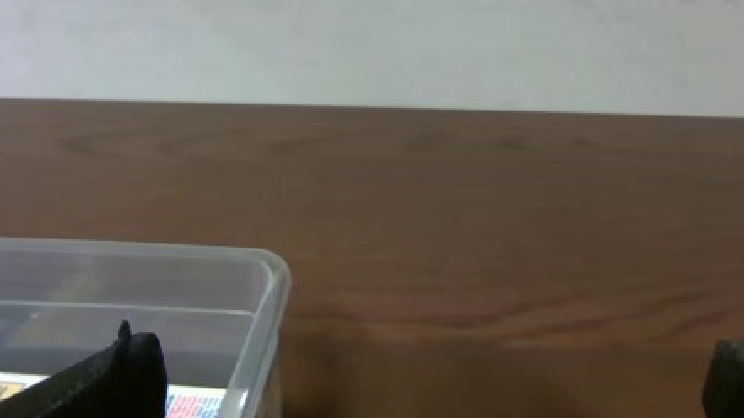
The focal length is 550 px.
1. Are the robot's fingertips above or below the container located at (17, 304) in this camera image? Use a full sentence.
The robot's fingertips appear below the container located at (17, 304) in the camera image.
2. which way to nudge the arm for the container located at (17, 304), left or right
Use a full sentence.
From the hand's current position, the container located at (17, 304) is to the left.
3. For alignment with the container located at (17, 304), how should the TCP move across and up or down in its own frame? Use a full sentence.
It's 7.7 inches to the left and 3.4 inches down in the gripper's frame.
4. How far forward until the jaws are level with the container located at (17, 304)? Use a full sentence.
Measured along the approach axis, the fingertips are short of the container located at (17, 304) by 5.2 inches.
